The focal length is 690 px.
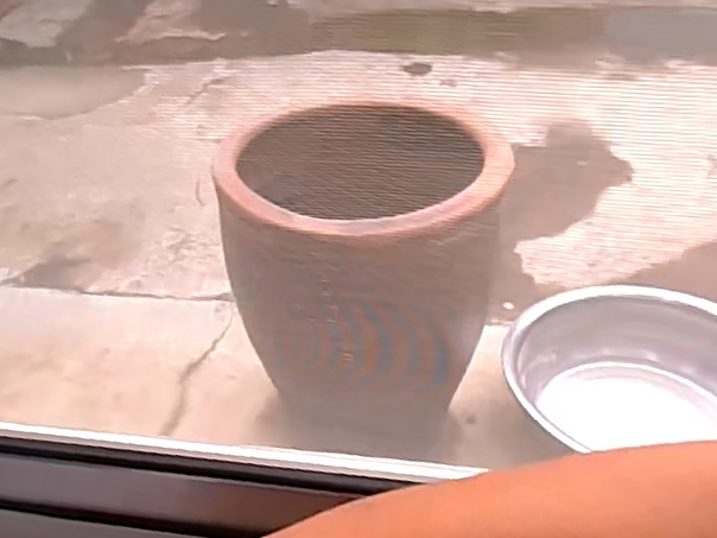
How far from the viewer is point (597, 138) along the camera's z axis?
8.472 feet

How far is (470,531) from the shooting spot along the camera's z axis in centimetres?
19.6

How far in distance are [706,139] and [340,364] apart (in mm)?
1923

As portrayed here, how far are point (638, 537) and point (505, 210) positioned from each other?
6.485ft

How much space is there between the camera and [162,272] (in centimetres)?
190.7

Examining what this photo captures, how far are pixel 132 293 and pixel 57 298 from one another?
0.668 ft

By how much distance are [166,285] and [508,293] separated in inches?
36.59

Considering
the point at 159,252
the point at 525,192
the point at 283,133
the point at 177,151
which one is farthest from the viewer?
the point at 177,151

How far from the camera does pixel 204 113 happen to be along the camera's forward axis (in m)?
2.69

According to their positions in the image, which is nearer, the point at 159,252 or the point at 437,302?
the point at 437,302

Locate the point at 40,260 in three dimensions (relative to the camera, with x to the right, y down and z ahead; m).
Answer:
(-0.945, -0.026, 2.005)

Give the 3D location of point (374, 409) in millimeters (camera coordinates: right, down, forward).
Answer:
(30, 266, 1307)

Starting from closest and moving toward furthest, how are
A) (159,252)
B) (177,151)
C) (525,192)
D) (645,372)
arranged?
1. (645,372)
2. (159,252)
3. (525,192)
4. (177,151)

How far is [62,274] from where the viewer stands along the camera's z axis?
1.98 m

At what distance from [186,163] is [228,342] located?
90.4 cm

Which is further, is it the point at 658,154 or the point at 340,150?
the point at 658,154

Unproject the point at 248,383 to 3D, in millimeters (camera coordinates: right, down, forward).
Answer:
(-250, 259, 1551)

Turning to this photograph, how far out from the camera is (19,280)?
1.93 metres

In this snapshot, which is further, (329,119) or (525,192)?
(525,192)

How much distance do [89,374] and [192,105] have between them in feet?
4.90

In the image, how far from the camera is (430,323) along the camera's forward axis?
126.0cm

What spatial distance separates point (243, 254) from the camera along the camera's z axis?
1140 mm

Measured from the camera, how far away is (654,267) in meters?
1.98
